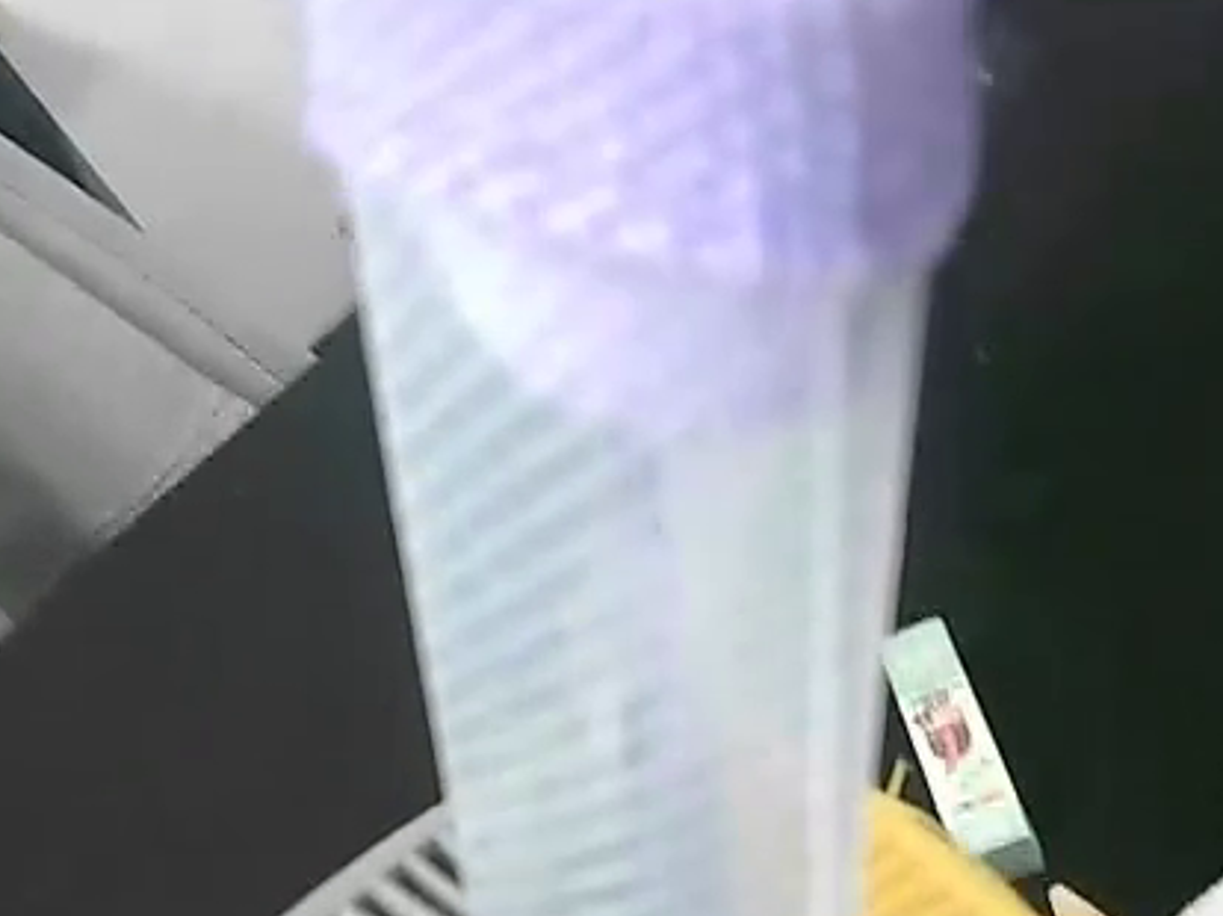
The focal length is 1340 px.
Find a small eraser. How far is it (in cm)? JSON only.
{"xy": [958, 749], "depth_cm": 30.0}
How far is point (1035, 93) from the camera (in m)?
0.46
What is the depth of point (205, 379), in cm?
73.3
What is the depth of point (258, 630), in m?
0.43
